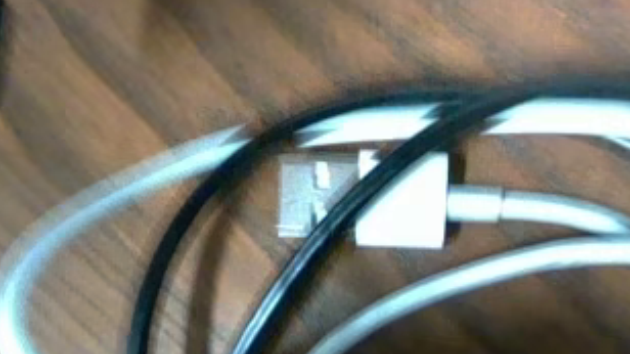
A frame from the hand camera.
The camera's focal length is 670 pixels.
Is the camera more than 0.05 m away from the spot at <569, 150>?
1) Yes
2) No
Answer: 1) Yes
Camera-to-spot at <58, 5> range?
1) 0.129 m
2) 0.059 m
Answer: 1) 0.129 m
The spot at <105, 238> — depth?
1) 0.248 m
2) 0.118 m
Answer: 2) 0.118 m
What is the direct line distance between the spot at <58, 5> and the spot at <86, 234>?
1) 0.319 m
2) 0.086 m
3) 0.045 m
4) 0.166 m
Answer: 3) 0.045 m
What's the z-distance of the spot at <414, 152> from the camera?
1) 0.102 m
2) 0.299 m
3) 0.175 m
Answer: 1) 0.102 m
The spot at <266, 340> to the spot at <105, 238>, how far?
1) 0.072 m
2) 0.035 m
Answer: 2) 0.035 m
